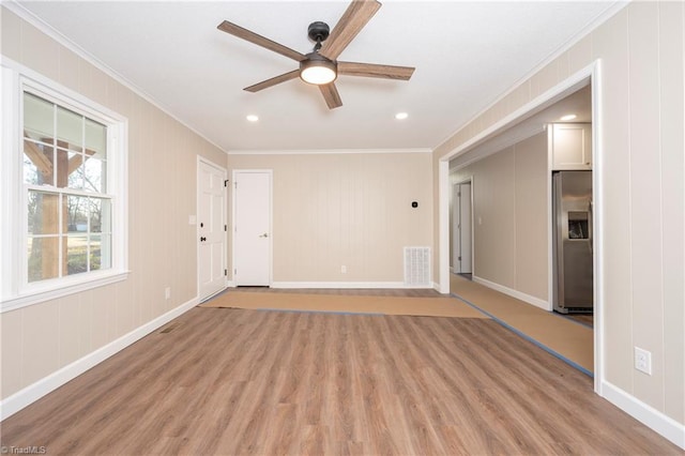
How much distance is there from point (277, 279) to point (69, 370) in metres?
3.12

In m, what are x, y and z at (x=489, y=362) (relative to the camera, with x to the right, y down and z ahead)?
(1.24, 1.13, 2.29)

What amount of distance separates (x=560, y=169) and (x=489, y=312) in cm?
213

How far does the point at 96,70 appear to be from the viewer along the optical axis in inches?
90.5

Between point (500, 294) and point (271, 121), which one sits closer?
point (271, 121)

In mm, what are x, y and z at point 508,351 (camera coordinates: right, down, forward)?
(1523, 1132, 2488)

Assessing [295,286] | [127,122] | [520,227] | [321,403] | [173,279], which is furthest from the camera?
[295,286]

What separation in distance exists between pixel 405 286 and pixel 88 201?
4.44 m

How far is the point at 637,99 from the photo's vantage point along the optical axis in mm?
1580

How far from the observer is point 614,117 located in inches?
67.2

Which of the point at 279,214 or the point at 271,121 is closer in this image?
the point at 271,121

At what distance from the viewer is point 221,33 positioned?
1.93m

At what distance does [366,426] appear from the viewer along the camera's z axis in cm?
156

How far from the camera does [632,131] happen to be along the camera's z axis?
161 cm

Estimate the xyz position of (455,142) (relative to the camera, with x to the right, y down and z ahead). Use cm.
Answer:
(166, -125, 399)

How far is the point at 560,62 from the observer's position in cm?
211

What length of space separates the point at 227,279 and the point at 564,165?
18.2ft

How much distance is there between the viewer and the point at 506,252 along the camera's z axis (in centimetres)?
451

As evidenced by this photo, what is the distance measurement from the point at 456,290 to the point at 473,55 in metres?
3.71

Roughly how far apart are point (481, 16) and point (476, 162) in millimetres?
4055

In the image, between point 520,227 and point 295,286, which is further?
point 295,286

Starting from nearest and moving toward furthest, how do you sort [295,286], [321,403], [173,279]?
[321,403] < [173,279] < [295,286]

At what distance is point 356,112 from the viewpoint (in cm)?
330
